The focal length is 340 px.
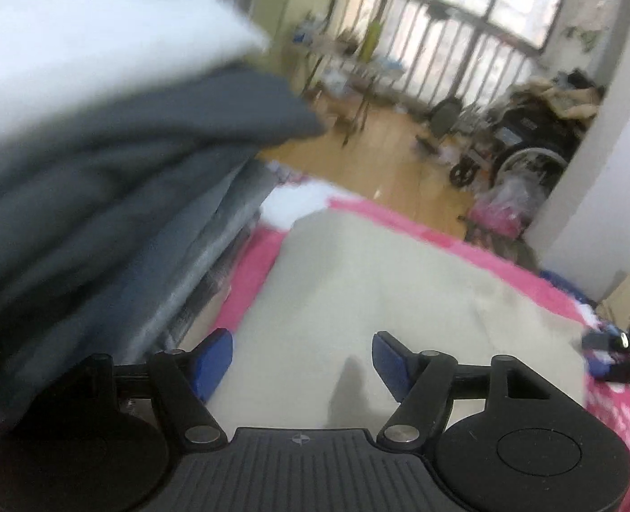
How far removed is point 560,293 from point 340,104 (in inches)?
75.29

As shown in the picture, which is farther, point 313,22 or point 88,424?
point 313,22

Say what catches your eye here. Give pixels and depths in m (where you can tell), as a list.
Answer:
- pink bed cover (252, 268)
- cream garment (391, 286)
- wooden floor (391, 160): 1.666 m

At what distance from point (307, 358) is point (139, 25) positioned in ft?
0.621

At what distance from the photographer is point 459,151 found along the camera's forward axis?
1655 millimetres

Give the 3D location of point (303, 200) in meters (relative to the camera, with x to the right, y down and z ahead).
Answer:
(-0.012, -0.057, 0.343)

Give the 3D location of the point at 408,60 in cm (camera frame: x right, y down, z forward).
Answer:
(70.7, -145.7, 214.5)

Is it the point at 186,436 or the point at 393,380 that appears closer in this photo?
the point at 186,436

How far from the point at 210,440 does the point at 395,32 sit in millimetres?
2679

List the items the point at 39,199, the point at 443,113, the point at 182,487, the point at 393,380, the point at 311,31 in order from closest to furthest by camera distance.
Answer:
the point at 182,487, the point at 39,199, the point at 393,380, the point at 311,31, the point at 443,113

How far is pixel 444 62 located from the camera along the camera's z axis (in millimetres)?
2070

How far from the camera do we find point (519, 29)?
1726 millimetres

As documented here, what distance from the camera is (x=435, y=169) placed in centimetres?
174.9

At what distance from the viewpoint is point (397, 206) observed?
4.474 feet

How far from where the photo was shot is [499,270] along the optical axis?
0.370 m

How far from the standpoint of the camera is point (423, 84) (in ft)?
7.280

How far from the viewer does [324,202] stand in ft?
1.147

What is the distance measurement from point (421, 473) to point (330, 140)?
168.5 centimetres
